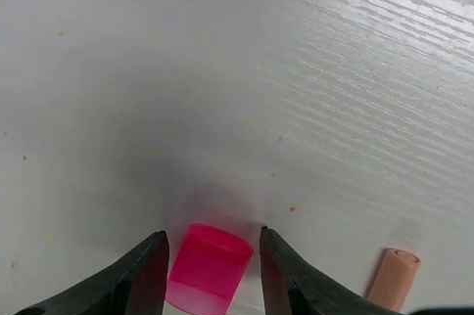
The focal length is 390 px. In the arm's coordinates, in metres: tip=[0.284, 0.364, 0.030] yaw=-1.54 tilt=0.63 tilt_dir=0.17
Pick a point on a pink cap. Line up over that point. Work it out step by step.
Pink cap: pixel (208, 271)
Where the gripper would land: (213, 239)
Error right in the picture ≈ -0.001 m
Error up in the picture ≈ -0.010 m
Picture right, in the arm's axes = (cos(yaw), sin(yaw)) = (cos(-1.54), sin(-1.54)) = (0.031, -1.000)
Picture up, in the arm's axes = (-sin(yaw), cos(yaw)) = (1.000, 0.031)
Move = error right × picture right + error up × picture up = -0.001 × (0.031, -1.000) + (-0.010) × (1.000, 0.031) = (-0.010, 0.001) m
Goal = tip + move = (0.284, 0.364) + (-0.010, 0.001) = (0.274, 0.365) m
Length of the move = √((-0.010)² + 0.001²) = 0.010 m
Lined up already (within 0.02 m)? 0.010 < 0.02, so yes
